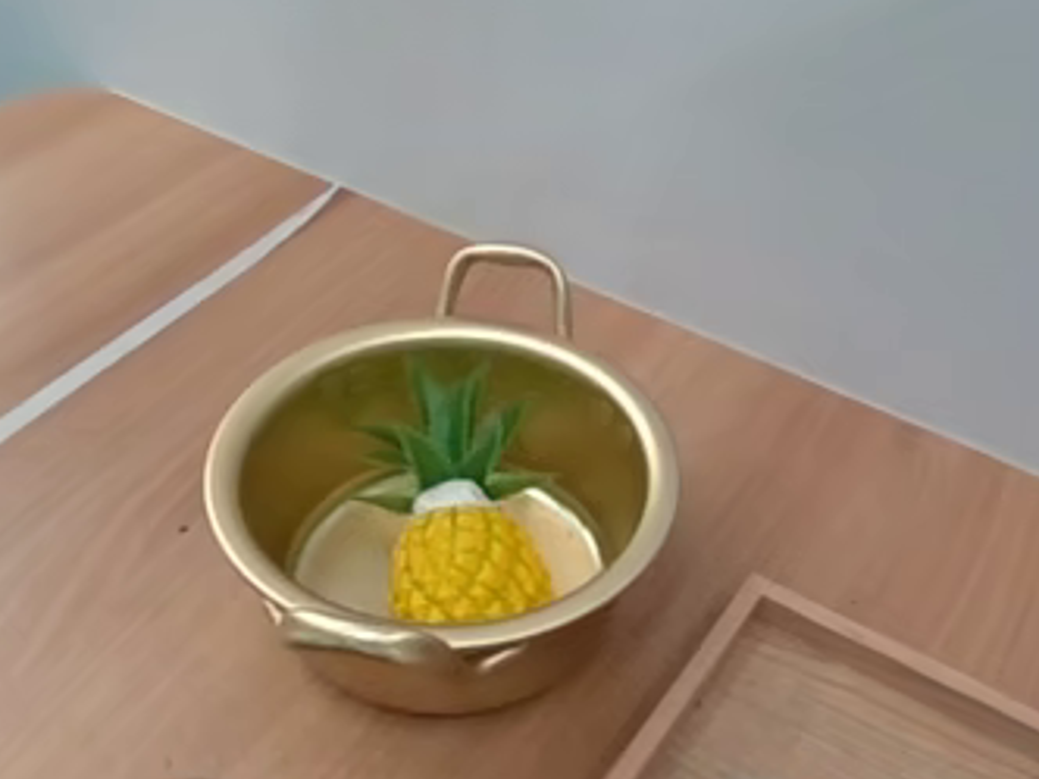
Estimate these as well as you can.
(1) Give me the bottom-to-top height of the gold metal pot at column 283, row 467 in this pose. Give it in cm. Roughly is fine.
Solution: 9 cm
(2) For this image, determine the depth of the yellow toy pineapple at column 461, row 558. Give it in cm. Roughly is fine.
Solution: 42 cm
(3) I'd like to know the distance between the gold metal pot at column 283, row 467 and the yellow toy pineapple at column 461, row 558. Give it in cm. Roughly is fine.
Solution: 9 cm
